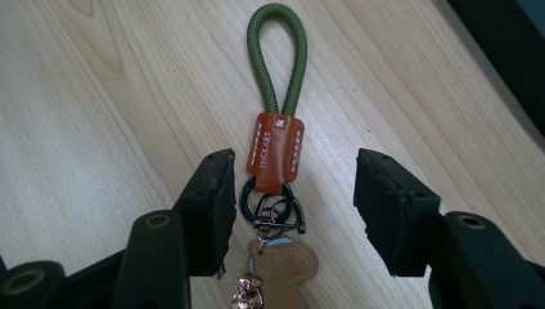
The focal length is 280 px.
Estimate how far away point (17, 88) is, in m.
0.15
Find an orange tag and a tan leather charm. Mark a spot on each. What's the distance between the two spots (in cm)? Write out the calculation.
Orange tag: at (276, 142), depth ≈ 13.9 cm
Tan leather charm: at (284, 267), depth ≈ 13.7 cm
Difference in the image plane ≈ 6.2 cm
Depth difference = 13.9 − 13.7 = 0.2 cm
Distance = √(difference in the image plane² + depth difference²) = √(6.2² + 0.2²) = 6.2 cm
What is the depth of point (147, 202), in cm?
14.7
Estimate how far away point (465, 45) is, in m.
0.16
